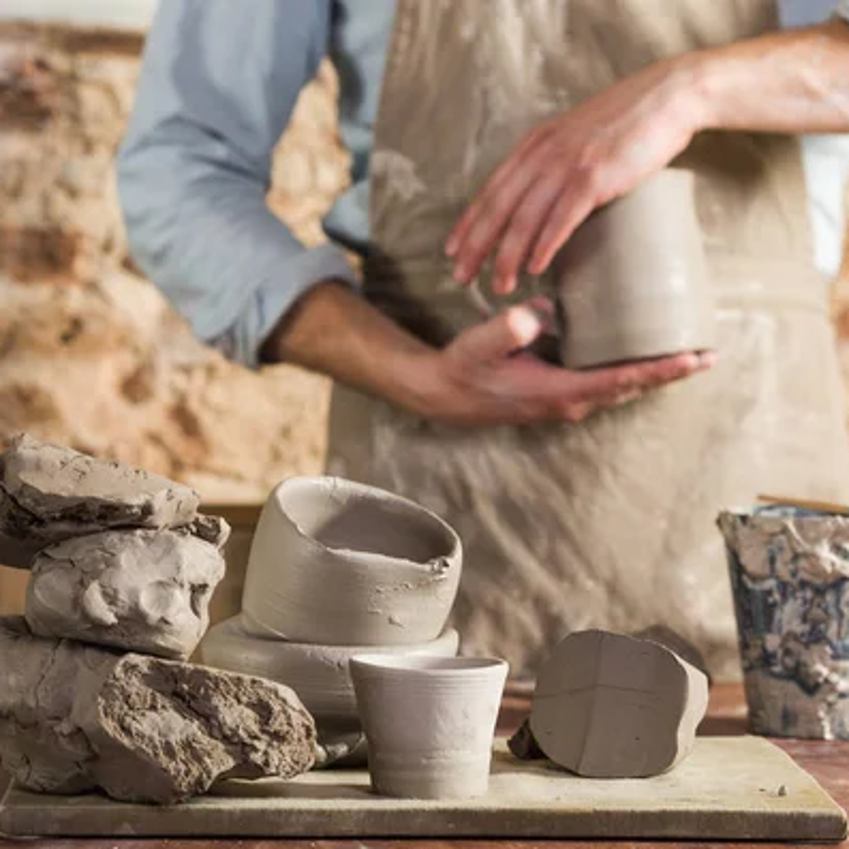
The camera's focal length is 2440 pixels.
* **the small clay pot near (309, 672) overall length (feet):** 0.5
* **depth to the clay disc (feet):** 4.5
* **the clay disc aperture needed (feet):** 0.3
* **true width of the clay bowl near (349, 567) (feet):** 0.4
